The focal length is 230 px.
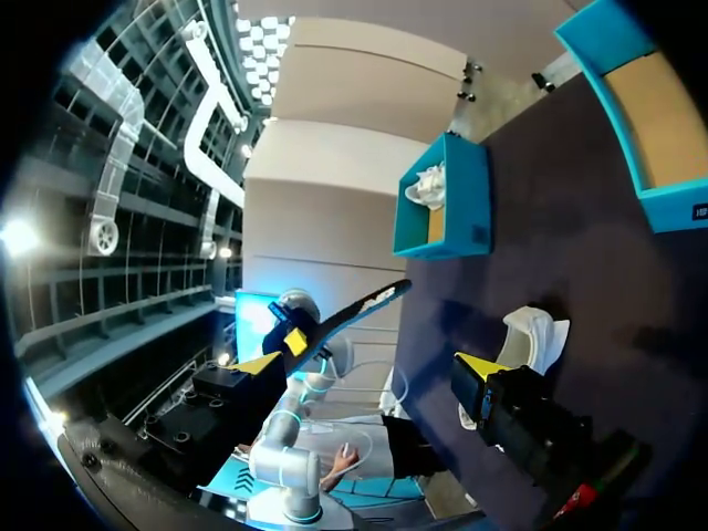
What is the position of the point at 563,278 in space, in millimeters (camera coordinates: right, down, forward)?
(340, 10, 304)

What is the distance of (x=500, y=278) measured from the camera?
477 millimetres

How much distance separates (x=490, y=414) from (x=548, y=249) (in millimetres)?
416

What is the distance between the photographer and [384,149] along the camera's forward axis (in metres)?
1.920

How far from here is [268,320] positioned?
1724mm

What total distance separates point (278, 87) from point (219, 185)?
4458 millimetres

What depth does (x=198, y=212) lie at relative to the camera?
195.89 inches

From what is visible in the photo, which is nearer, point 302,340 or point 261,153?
point 302,340

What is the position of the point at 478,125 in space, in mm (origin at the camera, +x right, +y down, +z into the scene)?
(992, -1337, 1649)

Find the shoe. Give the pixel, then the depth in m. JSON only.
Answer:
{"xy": [531, 333], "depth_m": 0.277}

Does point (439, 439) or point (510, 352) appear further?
point (439, 439)

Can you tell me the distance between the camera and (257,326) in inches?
67.36

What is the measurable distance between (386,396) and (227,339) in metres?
6.350

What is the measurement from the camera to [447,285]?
71.2 centimetres

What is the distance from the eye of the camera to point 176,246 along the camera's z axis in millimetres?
4535

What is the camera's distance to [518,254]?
0.426 metres

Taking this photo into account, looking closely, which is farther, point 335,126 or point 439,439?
point 335,126

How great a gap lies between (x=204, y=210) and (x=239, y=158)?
1.826 metres

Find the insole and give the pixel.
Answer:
[365, 304]
